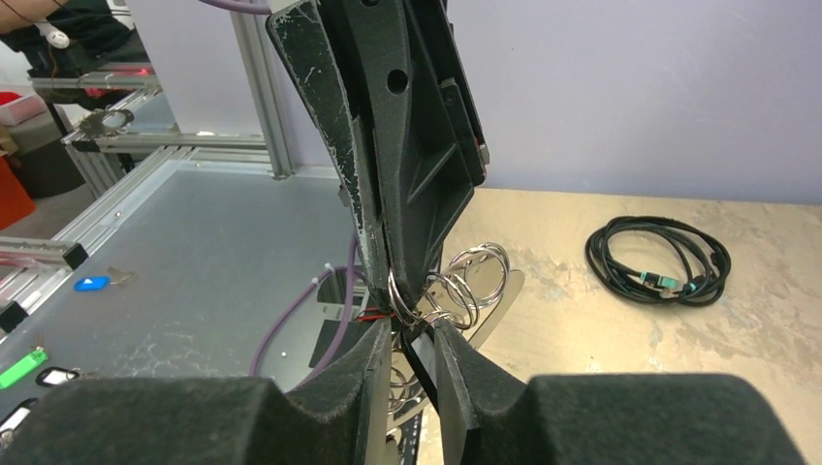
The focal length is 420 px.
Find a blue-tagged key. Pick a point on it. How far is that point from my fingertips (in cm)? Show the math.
Where the fingertips would meet: at (413, 312), depth ~ 14.8 cm
Blue-tagged key: at (92, 283), depth ~ 56.1 cm
Ahead = object depth - fingertip depth = 56.1 - 14.8 = 41.3 cm
Right of the fingertips ~ -43.8 cm
Down from the fingertips ~ 3.5 cm
Total distance = sqrt(ahead**2 + right**2 + down**2) = sqrt(41.3**2 + (-43.8)**2 + 3.5**2) = 60.3 cm
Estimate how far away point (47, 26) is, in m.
1.186
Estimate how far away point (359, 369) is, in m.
0.087
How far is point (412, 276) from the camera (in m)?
0.147
